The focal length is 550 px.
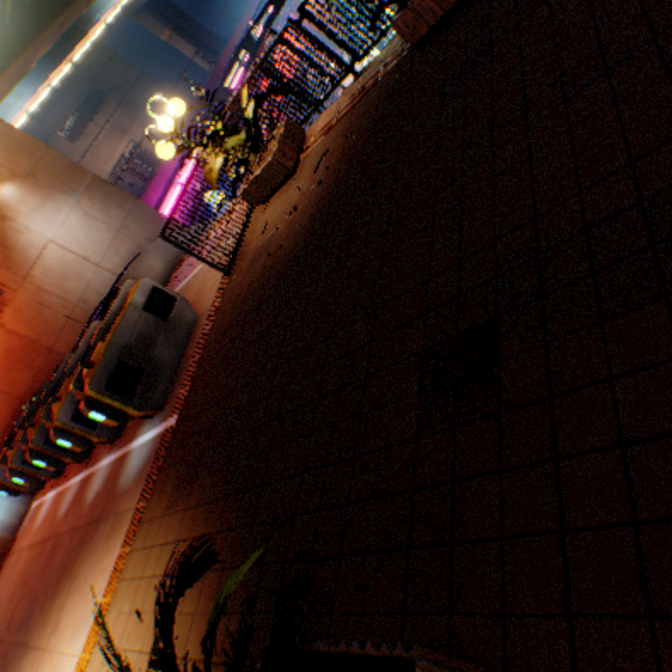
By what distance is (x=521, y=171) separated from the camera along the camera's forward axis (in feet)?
11.5

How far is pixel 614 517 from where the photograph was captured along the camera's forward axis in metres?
2.13

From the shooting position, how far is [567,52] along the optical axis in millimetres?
3696

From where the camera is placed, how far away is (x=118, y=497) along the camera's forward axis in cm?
757

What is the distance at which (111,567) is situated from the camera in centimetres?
645

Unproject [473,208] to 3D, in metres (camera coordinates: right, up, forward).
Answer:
(0.95, 0.90, 3.77)

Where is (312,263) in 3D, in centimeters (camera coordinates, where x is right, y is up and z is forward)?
(-26, 80, 575)

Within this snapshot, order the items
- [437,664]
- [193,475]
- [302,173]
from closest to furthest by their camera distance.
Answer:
[437,664], [193,475], [302,173]

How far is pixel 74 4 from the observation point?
76.4 feet

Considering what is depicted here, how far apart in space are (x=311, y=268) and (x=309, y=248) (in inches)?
17.0

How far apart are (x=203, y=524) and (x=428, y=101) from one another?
14.8ft

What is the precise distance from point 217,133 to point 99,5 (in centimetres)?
3188

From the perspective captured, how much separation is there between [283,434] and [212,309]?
409 centimetres

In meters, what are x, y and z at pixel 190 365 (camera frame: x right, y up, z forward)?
(-2.07, -0.38, 7.71)

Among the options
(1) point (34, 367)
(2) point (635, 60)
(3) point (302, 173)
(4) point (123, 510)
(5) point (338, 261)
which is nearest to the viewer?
(2) point (635, 60)

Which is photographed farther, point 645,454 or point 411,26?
point 411,26

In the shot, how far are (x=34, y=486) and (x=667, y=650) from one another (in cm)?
1382

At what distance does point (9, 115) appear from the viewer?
25349 mm

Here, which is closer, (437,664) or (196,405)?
(437,664)

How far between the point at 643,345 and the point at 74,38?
3582cm

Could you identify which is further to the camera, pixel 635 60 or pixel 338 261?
pixel 338 261

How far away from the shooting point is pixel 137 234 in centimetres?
1739

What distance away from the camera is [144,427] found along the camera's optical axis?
8.21m
